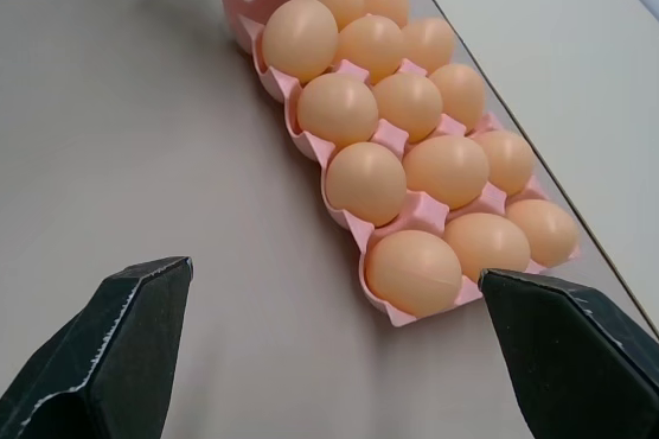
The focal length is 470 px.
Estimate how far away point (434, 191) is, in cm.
23.4
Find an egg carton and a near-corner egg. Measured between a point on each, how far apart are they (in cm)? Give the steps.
Egg carton: pixel (423, 214), depth ≈ 22.4 cm
Near-corner egg: pixel (365, 180), depth ≈ 21.3 cm
Offset across the image ≈ 3.3 cm
Depth offset = 22.4 - 21.3 = 1.1 cm
Total distance = √(offset across the image² + depth offset²) = √(3.3² + 1.1²) = 3.5 cm
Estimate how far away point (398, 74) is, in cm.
25.7
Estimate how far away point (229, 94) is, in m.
0.27
